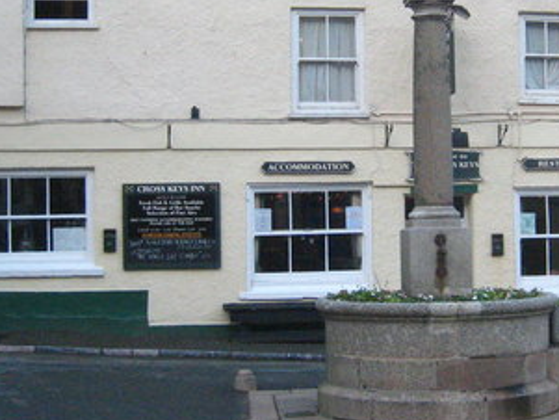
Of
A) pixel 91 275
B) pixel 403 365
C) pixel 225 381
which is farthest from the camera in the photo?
pixel 91 275

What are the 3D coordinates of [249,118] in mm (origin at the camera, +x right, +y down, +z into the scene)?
(-453, -1408, 17982)

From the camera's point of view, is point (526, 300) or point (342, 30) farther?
point (342, 30)

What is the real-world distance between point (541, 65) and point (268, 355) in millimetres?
6436

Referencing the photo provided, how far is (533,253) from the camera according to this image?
18.7 m

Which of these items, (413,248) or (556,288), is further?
(556,288)

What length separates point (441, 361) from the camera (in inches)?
419

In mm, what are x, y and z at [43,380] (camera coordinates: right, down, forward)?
(-2687, 1932, 13907)

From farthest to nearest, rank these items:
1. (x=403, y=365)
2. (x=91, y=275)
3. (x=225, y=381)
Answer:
(x=91, y=275) → (x=225, y=381) → (x=403, y=365)

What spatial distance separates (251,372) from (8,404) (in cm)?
317

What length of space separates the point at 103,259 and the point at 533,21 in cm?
778

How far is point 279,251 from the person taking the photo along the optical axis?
18213mm

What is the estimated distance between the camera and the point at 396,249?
18.2 metres

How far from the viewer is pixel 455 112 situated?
18.3m

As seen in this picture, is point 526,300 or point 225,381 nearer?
point 526,300

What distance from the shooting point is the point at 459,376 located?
10675 mm

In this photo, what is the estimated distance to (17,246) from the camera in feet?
58.8

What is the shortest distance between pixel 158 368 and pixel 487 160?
6269 mm

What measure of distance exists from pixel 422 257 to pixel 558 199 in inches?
302

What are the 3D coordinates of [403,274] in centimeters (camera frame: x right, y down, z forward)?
(127, 65, 1198)

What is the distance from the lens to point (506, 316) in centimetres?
1072

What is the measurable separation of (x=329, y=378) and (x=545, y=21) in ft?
31.1

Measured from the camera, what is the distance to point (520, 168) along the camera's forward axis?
18391 millimetres
